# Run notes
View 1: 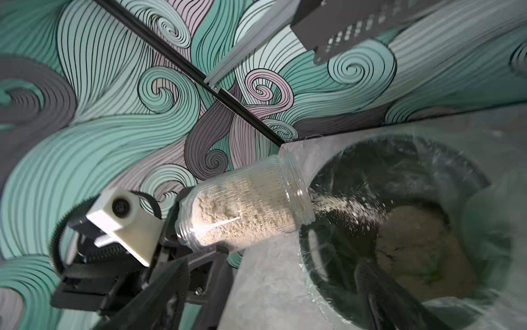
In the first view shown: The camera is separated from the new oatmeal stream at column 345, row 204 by 32.6 centimetres.
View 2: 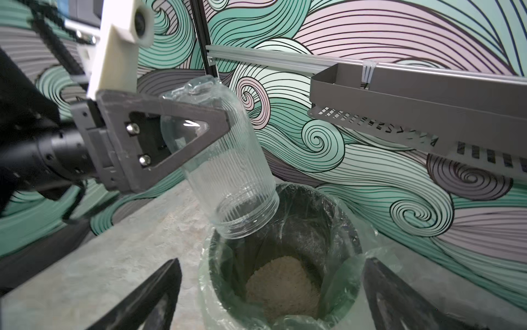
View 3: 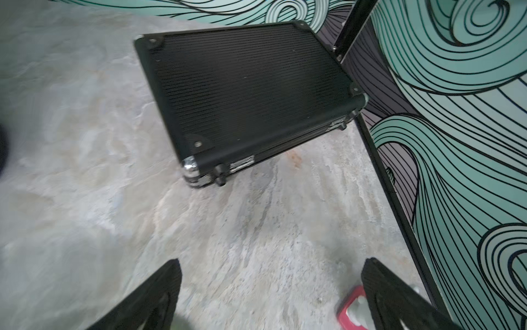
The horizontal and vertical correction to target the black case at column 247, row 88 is 3.0 centimetres left and 6.0 centimetres up.
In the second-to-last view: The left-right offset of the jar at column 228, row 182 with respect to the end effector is 3.8 centimetres left.
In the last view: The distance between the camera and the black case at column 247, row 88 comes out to 25.4 centimetres.
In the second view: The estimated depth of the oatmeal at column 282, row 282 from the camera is 42.0 centimetres.
